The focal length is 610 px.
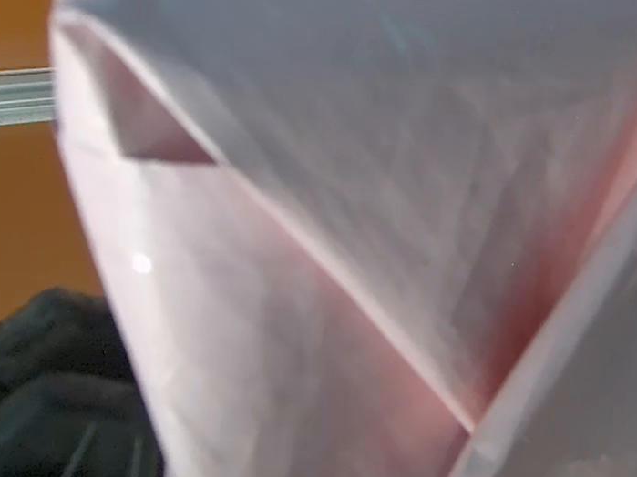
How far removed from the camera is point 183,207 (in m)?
0.068

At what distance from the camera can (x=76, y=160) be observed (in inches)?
2.80

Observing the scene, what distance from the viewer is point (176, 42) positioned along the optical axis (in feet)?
0.208

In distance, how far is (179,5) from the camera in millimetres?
65

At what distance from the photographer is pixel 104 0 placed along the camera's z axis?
6.4cm

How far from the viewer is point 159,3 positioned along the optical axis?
0.064 metres

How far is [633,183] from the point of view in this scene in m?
0.072

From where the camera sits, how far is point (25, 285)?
2.450 feet

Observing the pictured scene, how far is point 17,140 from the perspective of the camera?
796 millimetres
